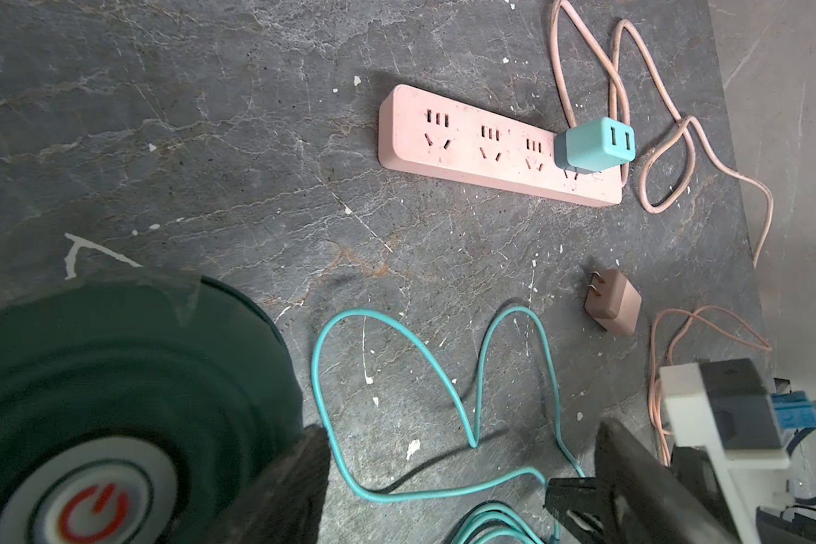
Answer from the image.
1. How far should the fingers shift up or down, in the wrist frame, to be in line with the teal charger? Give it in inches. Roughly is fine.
1 in up
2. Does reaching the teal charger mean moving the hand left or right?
right
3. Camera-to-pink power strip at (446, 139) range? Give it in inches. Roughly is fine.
about 9 in
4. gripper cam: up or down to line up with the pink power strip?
up
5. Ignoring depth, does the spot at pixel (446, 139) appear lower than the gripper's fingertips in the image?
no
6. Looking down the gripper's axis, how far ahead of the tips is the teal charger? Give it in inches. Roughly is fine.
about 8 in
